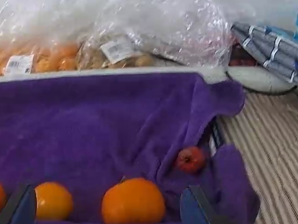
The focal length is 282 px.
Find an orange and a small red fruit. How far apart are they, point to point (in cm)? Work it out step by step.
Orange: at (133, 201), depth ≈ 17.6 cm
Small red fruit: at (191, 159), depth ≈ 22.0 cm
Difference across the image ≈ 5.5 cm
Depth difference = 22.0 - 17.6 = 4.4 cm
Total distance = √(difference across the image² + depth difference²) = √(5.5² + 4.4²) = 7.0 cm
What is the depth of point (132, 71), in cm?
33.8
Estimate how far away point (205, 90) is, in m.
0.282
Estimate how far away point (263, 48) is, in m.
0.314
